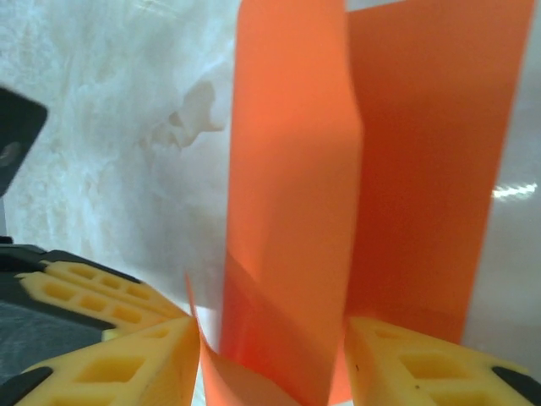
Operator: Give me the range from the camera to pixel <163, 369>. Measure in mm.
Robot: 66 mm
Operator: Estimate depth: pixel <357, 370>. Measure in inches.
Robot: 3.2 in
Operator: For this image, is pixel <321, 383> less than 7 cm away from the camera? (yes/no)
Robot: no
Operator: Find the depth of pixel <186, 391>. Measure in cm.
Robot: 8.2 cm
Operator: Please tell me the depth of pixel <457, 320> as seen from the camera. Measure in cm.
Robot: 8.8 cm
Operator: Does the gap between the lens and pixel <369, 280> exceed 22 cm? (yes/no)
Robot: no
